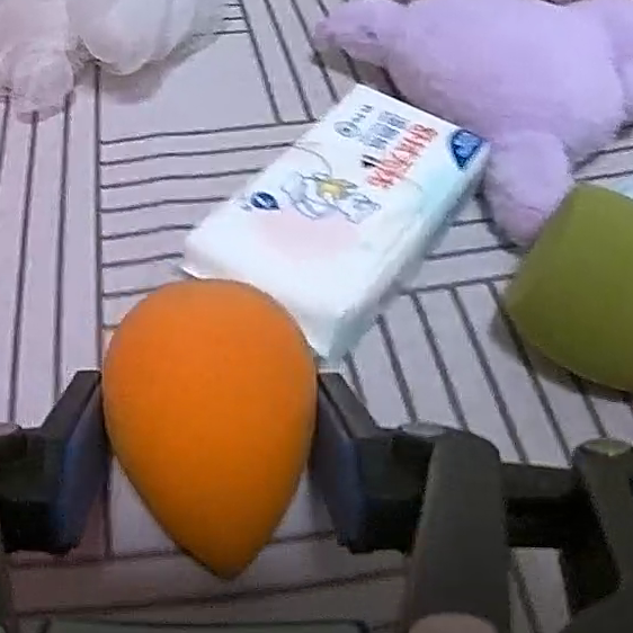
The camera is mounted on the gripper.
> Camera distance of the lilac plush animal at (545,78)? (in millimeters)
211 millimeters
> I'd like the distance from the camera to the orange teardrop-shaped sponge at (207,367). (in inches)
5.0 inches
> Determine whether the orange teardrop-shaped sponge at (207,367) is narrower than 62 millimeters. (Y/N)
Y
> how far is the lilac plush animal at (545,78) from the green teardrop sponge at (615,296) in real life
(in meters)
0.077 meters
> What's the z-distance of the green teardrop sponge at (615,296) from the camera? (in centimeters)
15.5 centimeters
